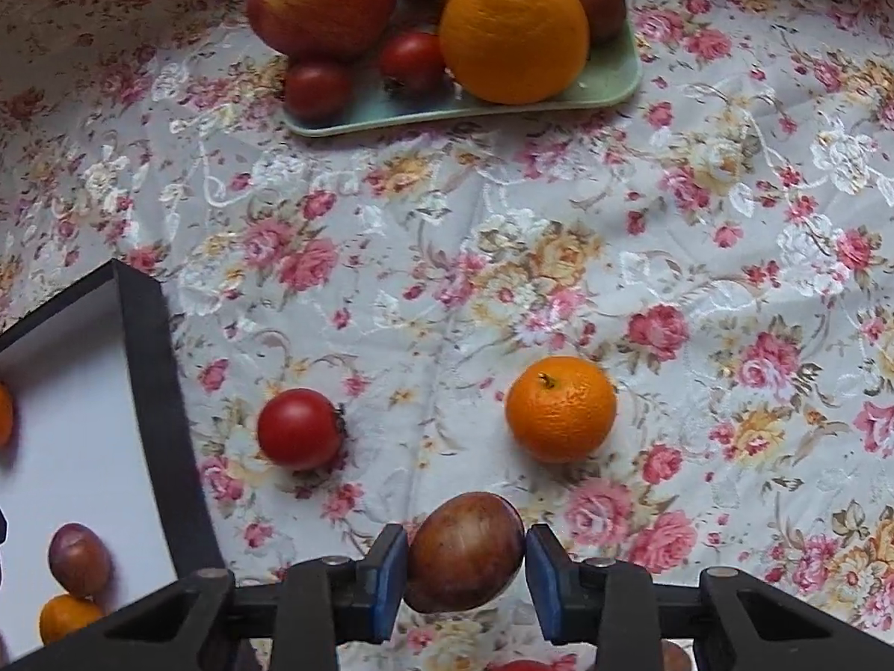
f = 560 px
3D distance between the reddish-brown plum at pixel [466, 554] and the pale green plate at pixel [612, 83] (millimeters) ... 232
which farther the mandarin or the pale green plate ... pale green plate
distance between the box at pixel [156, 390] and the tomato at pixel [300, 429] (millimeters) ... 76
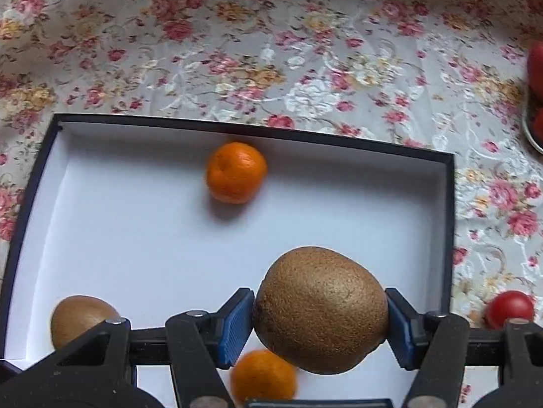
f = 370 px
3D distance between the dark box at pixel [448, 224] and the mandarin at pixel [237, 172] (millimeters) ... 141
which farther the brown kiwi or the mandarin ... mandarin
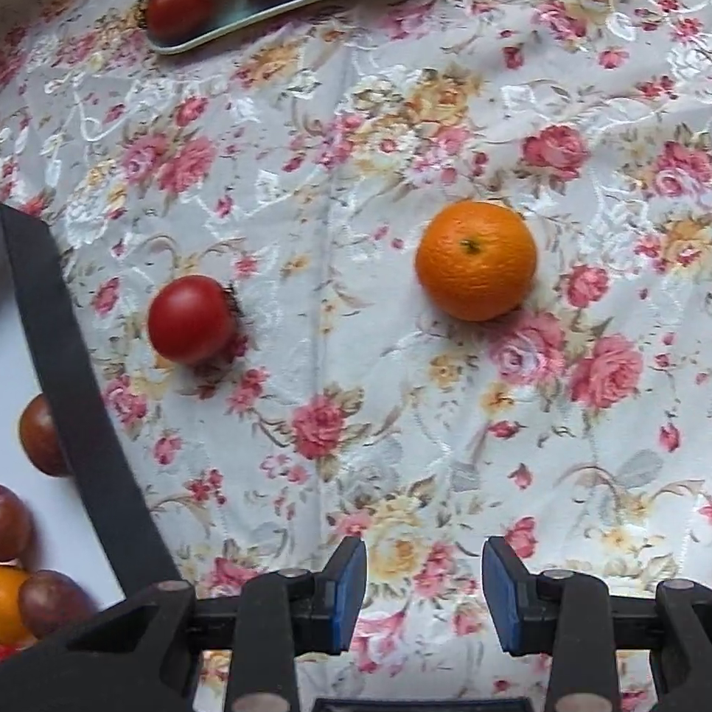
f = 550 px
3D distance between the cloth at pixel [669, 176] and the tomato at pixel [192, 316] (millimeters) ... 187
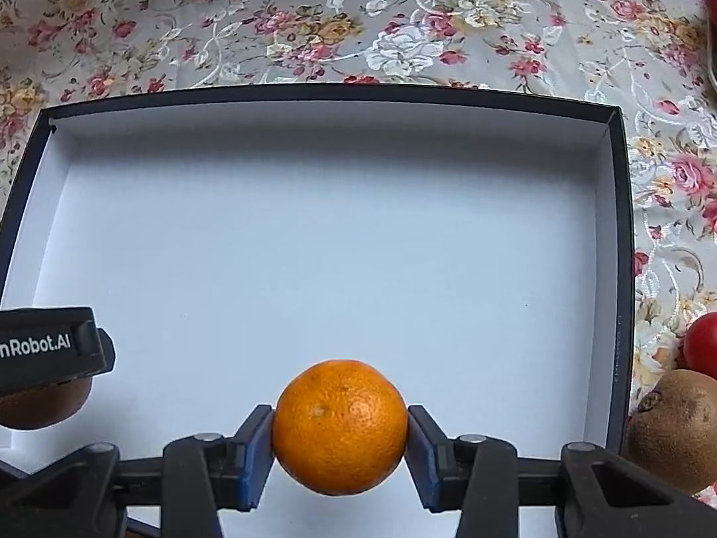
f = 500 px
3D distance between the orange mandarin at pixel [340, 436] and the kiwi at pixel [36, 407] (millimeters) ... 130
